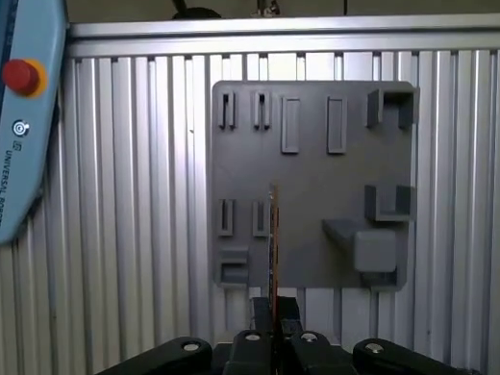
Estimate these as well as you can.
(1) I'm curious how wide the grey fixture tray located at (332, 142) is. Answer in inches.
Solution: That'd be about 7.9 inches.
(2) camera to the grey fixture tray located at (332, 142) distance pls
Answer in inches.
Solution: About 15.2 inches.
